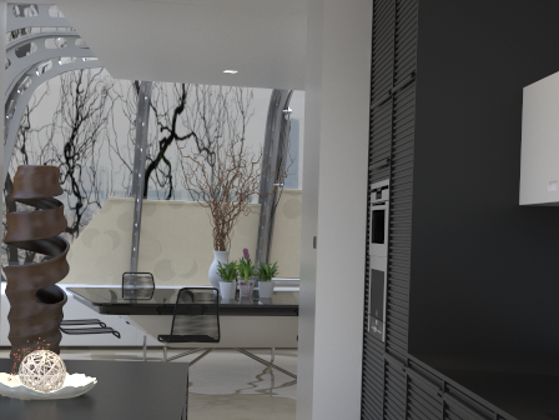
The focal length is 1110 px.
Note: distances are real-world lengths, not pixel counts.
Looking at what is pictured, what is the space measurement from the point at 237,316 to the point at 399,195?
188 inches

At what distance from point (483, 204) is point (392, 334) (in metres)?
0.85

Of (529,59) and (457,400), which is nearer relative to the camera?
(457,400)

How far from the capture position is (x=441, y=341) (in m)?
4.88

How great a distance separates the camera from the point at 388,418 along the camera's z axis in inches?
211

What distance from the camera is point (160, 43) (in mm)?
9098

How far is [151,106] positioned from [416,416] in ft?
27.9

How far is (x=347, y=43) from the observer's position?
632 centimetres

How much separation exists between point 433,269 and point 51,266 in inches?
154

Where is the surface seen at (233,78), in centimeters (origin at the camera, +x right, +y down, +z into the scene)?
(-45, -130, 1102)

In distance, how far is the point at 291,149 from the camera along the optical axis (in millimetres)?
13253

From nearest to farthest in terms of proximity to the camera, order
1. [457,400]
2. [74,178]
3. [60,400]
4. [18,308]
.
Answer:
[60,400], [457,400], [18,308], [74,178]

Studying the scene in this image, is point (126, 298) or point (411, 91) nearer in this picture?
point (411, 91)

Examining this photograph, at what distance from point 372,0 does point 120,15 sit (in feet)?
7.74

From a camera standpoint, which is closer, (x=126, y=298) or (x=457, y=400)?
(x=457, y=400)

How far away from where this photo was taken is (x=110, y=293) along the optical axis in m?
10.6

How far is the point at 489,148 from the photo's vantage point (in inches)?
193

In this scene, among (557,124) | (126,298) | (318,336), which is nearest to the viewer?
(557,124)

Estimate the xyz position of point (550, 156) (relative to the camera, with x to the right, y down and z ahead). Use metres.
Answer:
(1.09, -0.21, 4.49)

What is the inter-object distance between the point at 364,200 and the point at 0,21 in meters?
2.87

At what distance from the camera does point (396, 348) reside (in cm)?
524

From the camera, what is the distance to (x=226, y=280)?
34.0 feet

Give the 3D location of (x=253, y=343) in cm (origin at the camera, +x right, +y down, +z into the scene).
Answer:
(-24, 123, 1016)
